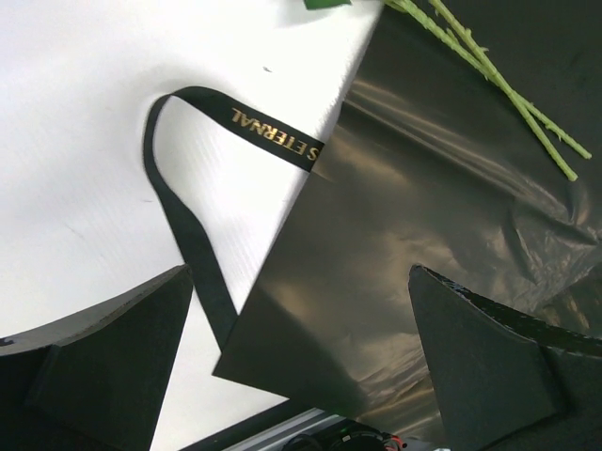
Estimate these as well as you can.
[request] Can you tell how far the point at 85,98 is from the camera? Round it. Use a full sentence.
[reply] The camera sees the point at 85,98 at a depth of 0.25m.
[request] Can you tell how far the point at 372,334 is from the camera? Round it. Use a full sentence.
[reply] The camera sees the point at 372,334 at a depth of 0.34m.
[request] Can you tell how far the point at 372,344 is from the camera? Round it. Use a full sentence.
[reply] The camera sees the point at 372,344 at a depth of 0.34m.
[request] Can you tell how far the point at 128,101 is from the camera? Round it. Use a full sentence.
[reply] The camera sees the point at 128,101 at a depth of 0.25m.
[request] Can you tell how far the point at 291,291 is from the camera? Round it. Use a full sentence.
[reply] The camera sees the point at 291,291 at a depth of 0.31m.
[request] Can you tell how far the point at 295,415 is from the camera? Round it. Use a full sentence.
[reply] The camera sees the point at 295,415 at a depth of 0.35m.
